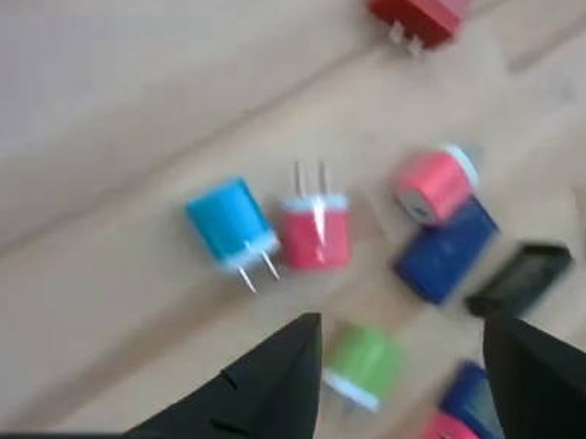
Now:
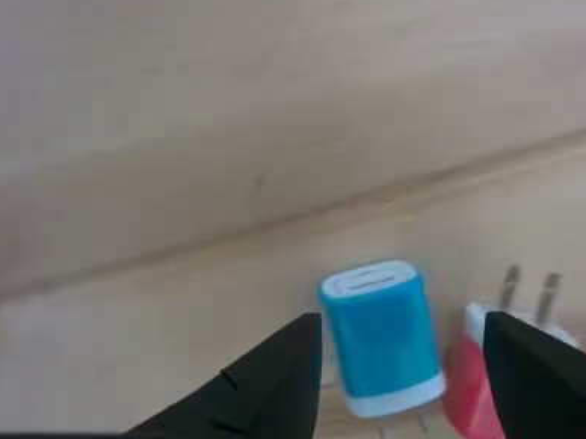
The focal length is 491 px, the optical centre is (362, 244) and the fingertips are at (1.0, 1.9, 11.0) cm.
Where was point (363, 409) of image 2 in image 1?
[225, 264]
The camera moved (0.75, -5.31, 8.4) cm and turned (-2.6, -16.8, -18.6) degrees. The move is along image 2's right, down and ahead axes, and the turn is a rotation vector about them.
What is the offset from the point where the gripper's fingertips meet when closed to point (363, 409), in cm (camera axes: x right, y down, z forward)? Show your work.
In image 1: (225, 264)
Lens distortion: small
Corrected for the turn = (225, 264) rotated by (2.6, 16.8, 18.6) degrees = (374, 221)
Disparity in y = 221 − 409 = -188 px
Pixels from centre = 221 − 244 = -23 px
Depth = (focal length × move down − pixels from centre × move ahead) ÷ disparity = (491 × (-5.31) − (-23) × 8.4) ÷ (-188) = (-2607.21 − (-193.2)) ÷ (-188) = -2414.01 ÷ (-188) = 12.8 cm
Right of the camera = (x − centre x) × depth ÷ focal length = (363 − 362) × 12.8 ÷ 491 = 0.0 cm
Down from the camera = (y − centre y) × depth ÷ focal length = (409 − 244) × 12.8 ÷ 491 = 4.3 cm
Offset = (right, down, depth) − fingertips = (0.0, 4.3, 12.8) − (1.0, 1.9, 11.0) = (-1.0, 2.4, 1.8) cm
Between the fingers? no
